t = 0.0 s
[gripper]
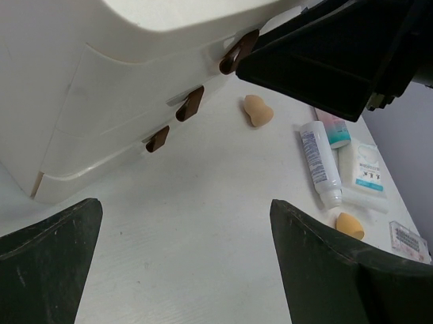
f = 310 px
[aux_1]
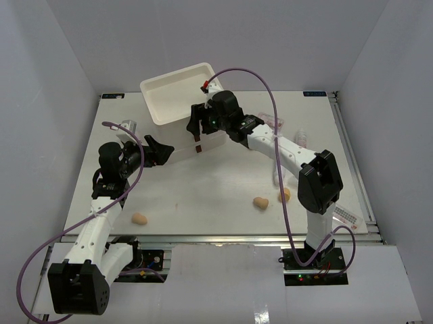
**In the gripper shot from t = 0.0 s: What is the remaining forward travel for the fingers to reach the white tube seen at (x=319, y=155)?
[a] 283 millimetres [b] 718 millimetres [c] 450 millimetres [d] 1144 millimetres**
a

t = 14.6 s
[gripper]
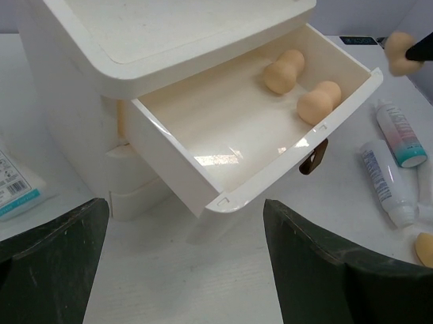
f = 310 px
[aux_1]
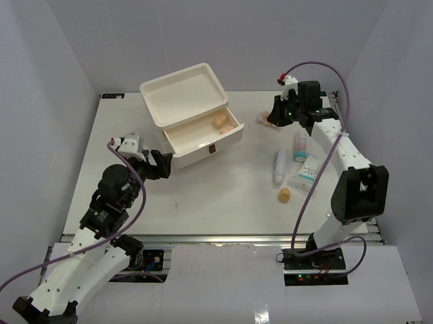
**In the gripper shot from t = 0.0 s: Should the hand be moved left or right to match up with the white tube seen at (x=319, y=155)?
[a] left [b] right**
b

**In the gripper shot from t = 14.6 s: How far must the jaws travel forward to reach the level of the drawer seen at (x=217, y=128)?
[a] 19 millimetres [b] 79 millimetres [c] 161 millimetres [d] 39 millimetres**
c

